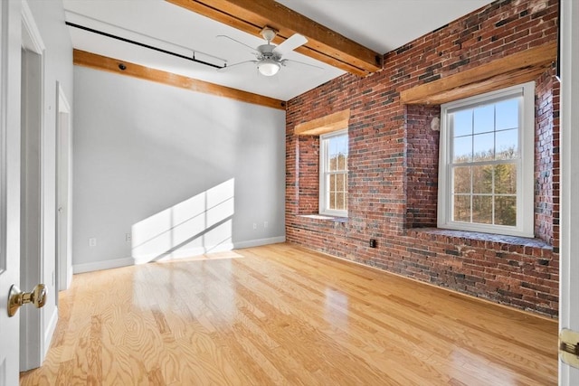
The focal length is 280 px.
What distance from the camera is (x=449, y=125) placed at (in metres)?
3.64

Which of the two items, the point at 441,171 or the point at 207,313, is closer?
the point at 207,313

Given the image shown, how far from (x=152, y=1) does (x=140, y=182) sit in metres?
2.37

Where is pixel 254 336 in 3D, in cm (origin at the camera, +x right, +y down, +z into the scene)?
(-27, 111, 214)

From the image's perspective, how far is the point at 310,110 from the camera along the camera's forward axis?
16.9 feet

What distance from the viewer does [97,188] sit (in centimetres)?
378

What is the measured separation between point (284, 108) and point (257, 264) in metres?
3.28

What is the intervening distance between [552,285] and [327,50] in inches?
128

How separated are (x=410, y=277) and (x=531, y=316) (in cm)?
120

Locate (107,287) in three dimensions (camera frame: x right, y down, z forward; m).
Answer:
(-2.06, 1.08, 3.15)

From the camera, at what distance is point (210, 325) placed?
91.0 inches

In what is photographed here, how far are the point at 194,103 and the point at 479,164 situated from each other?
4.21 meters

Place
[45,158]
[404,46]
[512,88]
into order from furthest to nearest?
[404,46] > [512,88] > [45,158]

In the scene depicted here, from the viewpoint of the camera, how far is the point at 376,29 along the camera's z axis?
3.25m

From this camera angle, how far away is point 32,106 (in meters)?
1.86

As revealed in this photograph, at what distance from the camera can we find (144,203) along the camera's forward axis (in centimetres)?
414

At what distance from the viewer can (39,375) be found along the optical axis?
67.7 inches

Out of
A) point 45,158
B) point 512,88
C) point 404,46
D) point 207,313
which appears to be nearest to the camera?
point 45,158

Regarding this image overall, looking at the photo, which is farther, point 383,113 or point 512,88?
point 383,113

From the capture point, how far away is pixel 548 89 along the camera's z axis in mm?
2555

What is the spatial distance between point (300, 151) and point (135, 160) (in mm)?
2932

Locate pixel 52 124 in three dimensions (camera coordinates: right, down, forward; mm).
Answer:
(-1903, -551, 2229)

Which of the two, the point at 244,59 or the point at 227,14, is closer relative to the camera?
the point at 227,14
